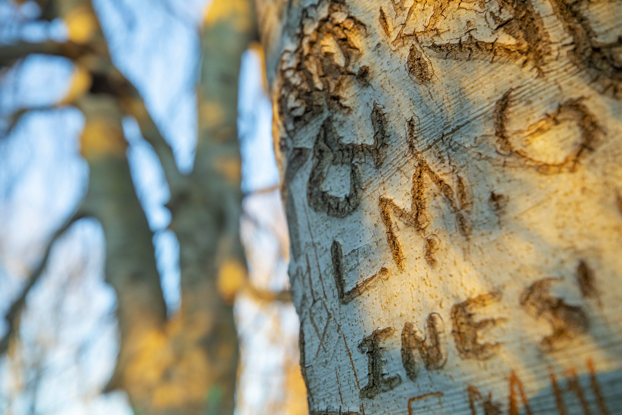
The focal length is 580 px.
Of the spot at pixel (355,16) and the carved letter at (376,364), the shallower in depth is the carved letter at (376,364).
The 3D distance between the carved letter at (376,364) and the spot at pixel (411,130) comes to 18 centimeters.
The distance between the lens and the spot at pixel (322,338) is 48 centimeters.
Going straight from the spot at pixel (320,8) to the spot at pixel (355,16) covers 4 centimeters.
The front-to-back separation from the spot at pixel (411,130) back to the spot at pixel (320,8) is 8 centimeters.
